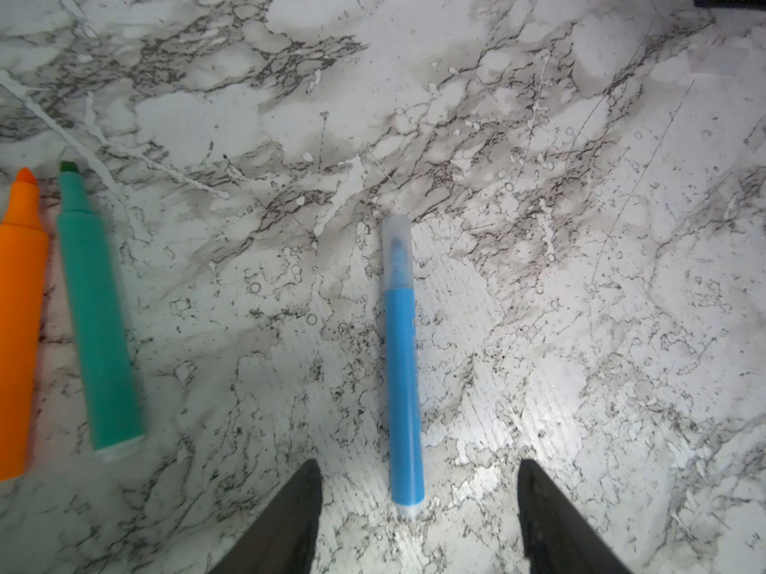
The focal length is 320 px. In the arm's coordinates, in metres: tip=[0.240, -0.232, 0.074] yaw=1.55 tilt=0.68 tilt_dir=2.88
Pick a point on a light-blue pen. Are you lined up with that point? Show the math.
Light-blue pen: at (407, 479)
Where the gripper would land if it went straight down: (394, 432)
Gap right in the image ≈ 0.006 m
Gap up in the image ≈ -0.020 m
Image right, in the arm's axes = (cos(yaw), sin(yaw)) = (cos(1.55), sin(1.55)) = (0.021, 1.000)
Image up, in the arm's axes = (-sin(yaw), cos(yaw)) = (-1.000, 0.021)
Move = gap right * image right + gap up * image up = 0.006 * (0.021, 1.000) + (-0.020) * (-1.000, 0.021) = (0.020, 0.006) m
Target = tip + move = (0.240, -0.232) + (0.020, 0.006) = (0.260, -0.226) m
Length of the move = sqrt(0.020^2 + 0.006^2) = 0.021 m
Lined up (within 0.02 m)? 0.021 >= 0.02, so no
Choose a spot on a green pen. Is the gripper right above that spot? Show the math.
Green pen: at (114, 413)
Where the gripper would land if it went straight down: (394, 432)
Gap right in the image ≈ -0.113 m
Gap up in the image ≈ 0.012 m
Image right, in the arm's axes = (cos(yaw), sin(yaw)) = (cos(1.55), sin(1.55)) = (0.021, 1.000)
Image up, in the arm's axes = (-sin(yaw), cos(yaw)) = (-1.000, 0.021)
Move = gap right * image right + gap up * image up = -0.113 * (0.021, 1.000) + 0.012 * (-1.000, 0.021) = (-0.014, -0.113) m
Target = tip + move = (0.240, -0.232) + (-0.014, -0.113) = (0.226, -0.345) m
Length of the move = sqrt((-0.014)^2 + (-0.113)^2) = 0.114 m
Lined up (within 0.02 m)? 0.114 >= 0.02, so no
